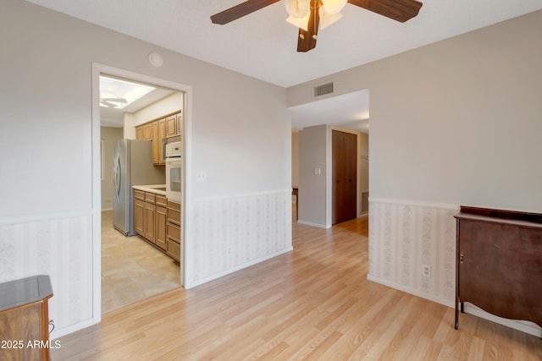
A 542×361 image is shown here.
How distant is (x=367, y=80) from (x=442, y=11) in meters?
0.94

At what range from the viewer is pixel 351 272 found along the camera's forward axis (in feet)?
9.73

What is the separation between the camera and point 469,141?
7.04 feet

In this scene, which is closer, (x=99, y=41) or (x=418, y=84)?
(x=99, y=41)

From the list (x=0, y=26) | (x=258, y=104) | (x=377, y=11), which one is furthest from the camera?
(x=258, y=104)

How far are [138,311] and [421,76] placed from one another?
11.2 ft

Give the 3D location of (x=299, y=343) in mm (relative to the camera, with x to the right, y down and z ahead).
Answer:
(204, 1175, 1771)

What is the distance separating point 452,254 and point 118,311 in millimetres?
3028

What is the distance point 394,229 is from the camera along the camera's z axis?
2594 mm

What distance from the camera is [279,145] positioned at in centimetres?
354

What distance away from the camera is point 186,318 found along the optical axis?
6.80ft

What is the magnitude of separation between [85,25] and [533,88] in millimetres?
3501

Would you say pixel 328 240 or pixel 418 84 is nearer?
pixel 418 84

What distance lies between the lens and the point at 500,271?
181 centimetres

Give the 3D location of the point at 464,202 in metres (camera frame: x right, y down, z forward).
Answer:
(1.71, 0.19, 2.18)

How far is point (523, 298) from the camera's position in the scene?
173cm

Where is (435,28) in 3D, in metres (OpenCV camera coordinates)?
(1.37, -1.27, 2.05)

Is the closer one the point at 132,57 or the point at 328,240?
the point at 132,57

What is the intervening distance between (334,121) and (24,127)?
424 cm

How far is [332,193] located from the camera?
5.23 meters

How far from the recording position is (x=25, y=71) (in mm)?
1703

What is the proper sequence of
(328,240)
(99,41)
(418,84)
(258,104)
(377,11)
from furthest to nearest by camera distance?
1. (328,240)
2. (258,104)
3. (418,84)
4. (99,41)
5. (377,11)

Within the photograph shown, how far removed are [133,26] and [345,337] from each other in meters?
2.97
